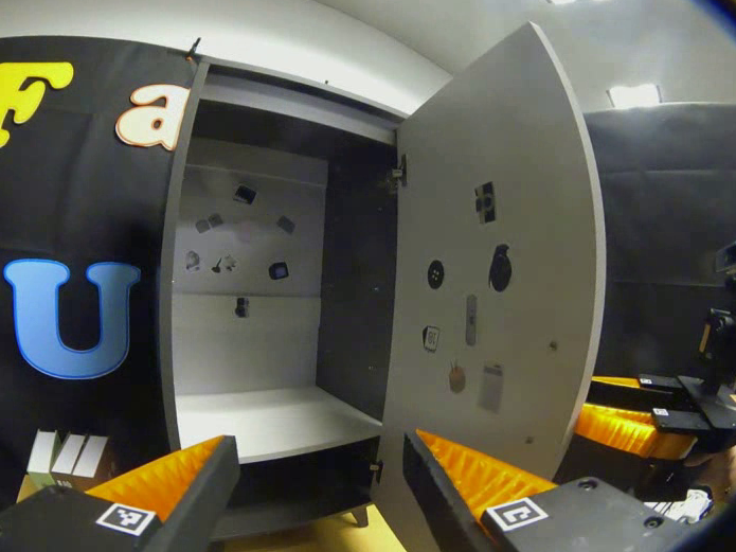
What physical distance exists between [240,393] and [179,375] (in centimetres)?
13.7

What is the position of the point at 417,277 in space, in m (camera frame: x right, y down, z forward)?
(0.077, 0.002, 0.514)

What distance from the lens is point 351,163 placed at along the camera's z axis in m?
0.71

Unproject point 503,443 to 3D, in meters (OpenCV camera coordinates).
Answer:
(0.177, 0.230, 0.350)

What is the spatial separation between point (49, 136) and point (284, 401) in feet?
2.99

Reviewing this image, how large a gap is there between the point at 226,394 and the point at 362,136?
0.63 meters

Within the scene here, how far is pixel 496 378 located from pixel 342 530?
1.740ft

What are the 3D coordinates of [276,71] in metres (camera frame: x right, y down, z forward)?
(-0.122, -0.350, 0.409)

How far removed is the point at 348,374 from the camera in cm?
66.8

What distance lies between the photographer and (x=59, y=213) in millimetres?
518

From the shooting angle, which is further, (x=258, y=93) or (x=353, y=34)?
(x=353, y=34)

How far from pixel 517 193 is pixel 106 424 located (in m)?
0.97

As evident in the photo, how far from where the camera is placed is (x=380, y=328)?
0.60m

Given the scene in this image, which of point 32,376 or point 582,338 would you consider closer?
point 582,338

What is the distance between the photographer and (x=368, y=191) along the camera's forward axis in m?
0.65

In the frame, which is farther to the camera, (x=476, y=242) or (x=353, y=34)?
(x=353, y=34)

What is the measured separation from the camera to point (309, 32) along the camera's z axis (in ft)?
3.94

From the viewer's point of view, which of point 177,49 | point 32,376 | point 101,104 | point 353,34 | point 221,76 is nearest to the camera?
point 221,76

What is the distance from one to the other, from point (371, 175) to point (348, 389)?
494mm

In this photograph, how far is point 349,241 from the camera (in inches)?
27.44

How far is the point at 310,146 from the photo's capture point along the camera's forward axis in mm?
661

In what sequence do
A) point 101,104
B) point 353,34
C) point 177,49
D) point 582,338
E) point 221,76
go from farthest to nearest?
1. point 353,34
2. point 177,49
3. point 101,104
4. point 221,76
5. point 582,338

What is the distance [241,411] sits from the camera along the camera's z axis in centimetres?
53.9
